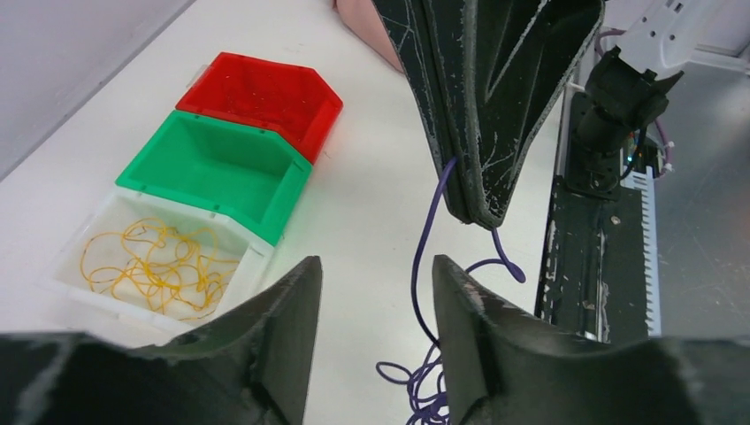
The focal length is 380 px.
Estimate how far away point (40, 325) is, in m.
0.41
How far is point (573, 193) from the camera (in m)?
0.51
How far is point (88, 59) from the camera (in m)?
0.60
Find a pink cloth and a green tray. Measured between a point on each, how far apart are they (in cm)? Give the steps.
Pink cloth: pixel (371, 26), depth ≈ 63.9 cm
Green tray: pixel (219, 166), depth ≈ 52.1 cm
Difference in the image plane ≈ 32.2 cm
Depth difference = 63.9 - 52.1 = 11.8 cm
Distance = sqrt(difference in the image plane^2 + depth difference^2) = sqrt(32.2^2 + 11.8^2) = 34.3 cm
